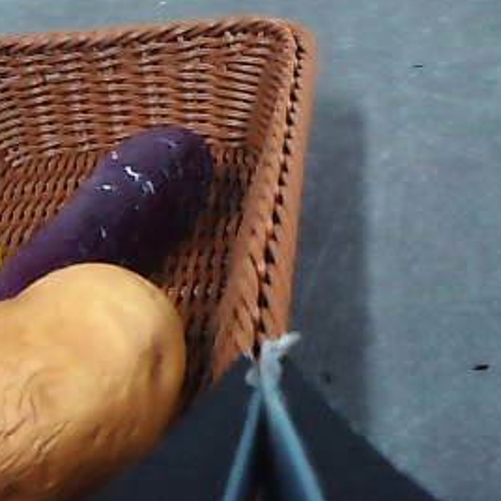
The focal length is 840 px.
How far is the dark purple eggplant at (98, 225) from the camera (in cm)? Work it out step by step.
Actual span ≈ 4.1 cm
Edge pixels: (70, 198), (151, 275)
Span in pixels = √((151 − 70)² + (275 − 198)²) = 112 px
Distance from the camera = focal length × actual span / span in pixels = 840 × 4.1 / 112 = 30.7 cm
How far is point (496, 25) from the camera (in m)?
0.52
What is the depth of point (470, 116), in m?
0.43
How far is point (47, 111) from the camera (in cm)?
41.6
